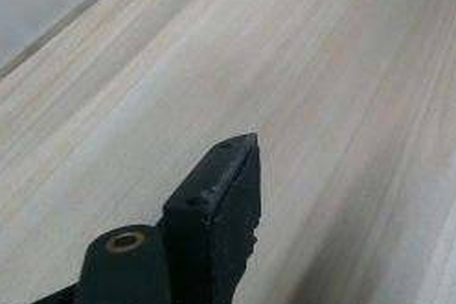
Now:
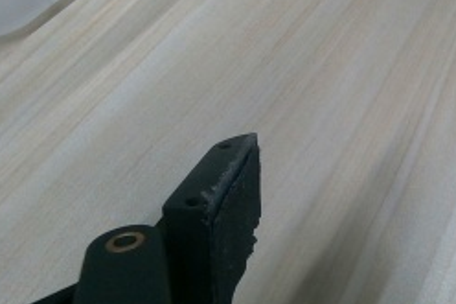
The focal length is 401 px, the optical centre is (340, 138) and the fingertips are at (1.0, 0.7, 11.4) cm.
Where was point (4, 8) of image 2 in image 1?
out of view
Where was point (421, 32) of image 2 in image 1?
[403, 59]
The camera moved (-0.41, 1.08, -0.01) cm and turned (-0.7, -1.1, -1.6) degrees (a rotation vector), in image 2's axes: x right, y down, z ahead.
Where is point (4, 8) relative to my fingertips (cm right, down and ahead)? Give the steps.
Same point in image 1: out of view, so can't triangulate
Depth: about 13.1 cm
Right of the camera = (x - centre x) * depth / focal length = (4 - 340) * 13.1 / 401 = -11.0 cm
Down from the camera = (y - centre y) * depth / focal length = (8 - 138) * 13.1 / 401 = -4.2 cm
From the fingertips = (right, down, depth) - fingertips = (-11.0, -4.2, 13.1) - (1.0, 0.7, 11.4) = (-12.0, -4.9, 1.7) cm
Between the fingers? no
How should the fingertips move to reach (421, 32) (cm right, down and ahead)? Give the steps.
Same point in image 1: (403, 59)
Lens distortion: small
Corrected for the turn = (403, 59) rotated by (0.7, 1.1, 1.6) degrees = (413, 56)
Shift in y = 56 - 32 = 24 px
Pixels from centre = 56 - 138 = -82 px
Depth = (focal length * move down - pixels from centre * move ahead) / shift = (401 * 1.08 - (-82) * (-0.01)) / 24 = (433.08 - 0.82) / 24 = 432.26 / 24 = 18.0 cm
Right of the camera = (x - centre x) * depth / focal length = (421 - 340) * 18.0 / 401 = 3.6 cm
Down from the camera = (y - centre y) * depth / focal length = (32 - 138) * 18.0 / 401 = -4.8 cm
From the fingertips = (right, down, depth) - fingertips = (3.6, -4.8, 18.0) - (1.0, 0.7, 11.4) = (2.6, -5.5, 6.6) cm
Between the fingers? no
